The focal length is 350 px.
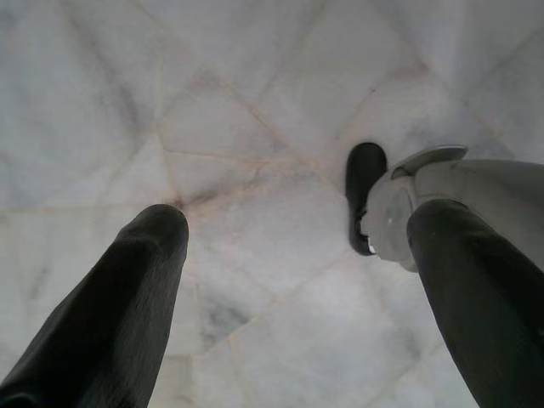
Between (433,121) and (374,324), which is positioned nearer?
(433,121)

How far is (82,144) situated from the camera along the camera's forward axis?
24.11 inches

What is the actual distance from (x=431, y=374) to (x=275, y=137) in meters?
0.516

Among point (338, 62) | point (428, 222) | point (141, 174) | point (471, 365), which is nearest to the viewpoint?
point (471, 365)

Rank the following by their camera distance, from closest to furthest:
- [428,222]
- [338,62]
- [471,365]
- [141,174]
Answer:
[471,365], [428,222], [338,62], [141,174]

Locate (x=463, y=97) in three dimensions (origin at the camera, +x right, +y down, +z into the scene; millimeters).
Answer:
(303, -171, 546)

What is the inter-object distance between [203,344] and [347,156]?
1.445 ft

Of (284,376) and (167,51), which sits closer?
(167,51)

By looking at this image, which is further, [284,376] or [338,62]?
[284,376]

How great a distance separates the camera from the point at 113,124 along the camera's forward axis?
60.0 cm

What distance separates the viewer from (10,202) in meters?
0.646

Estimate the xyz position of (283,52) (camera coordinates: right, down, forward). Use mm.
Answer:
(14, -244, 552)

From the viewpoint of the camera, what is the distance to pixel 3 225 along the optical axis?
25.80 inches

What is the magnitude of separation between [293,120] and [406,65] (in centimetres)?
19.8

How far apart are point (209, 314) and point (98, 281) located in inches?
24.29

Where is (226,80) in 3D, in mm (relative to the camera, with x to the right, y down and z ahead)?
(-80, -204, 568)

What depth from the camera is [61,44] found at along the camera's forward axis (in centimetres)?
58.2

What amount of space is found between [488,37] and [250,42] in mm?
371

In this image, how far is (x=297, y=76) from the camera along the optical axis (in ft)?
1.829

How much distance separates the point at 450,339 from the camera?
8.2cm

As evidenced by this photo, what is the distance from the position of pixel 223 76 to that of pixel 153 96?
12.7 centimetres

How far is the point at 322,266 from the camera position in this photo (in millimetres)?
610

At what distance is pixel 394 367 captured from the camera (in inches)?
24.88
